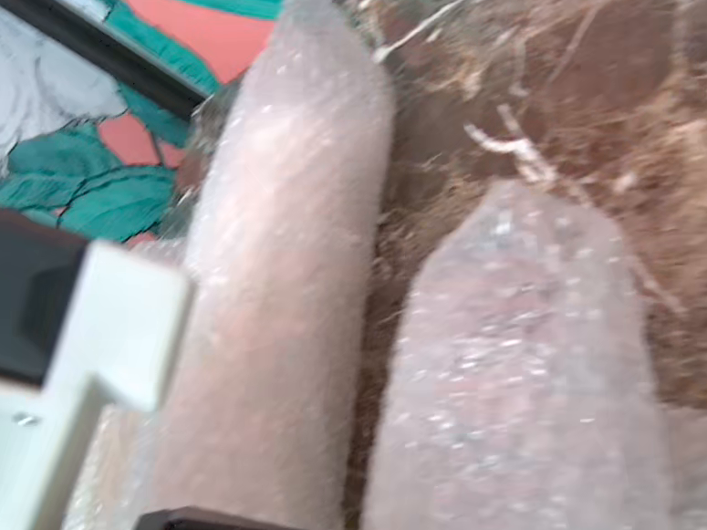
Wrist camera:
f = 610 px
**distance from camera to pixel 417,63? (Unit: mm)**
404 millimetres

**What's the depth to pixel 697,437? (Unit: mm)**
173 millimetres

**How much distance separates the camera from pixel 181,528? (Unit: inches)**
7.2 inches

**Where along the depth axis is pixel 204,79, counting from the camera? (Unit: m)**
0.769 metres

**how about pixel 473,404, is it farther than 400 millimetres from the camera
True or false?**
false

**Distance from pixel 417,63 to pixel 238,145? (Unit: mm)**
131 millimetres

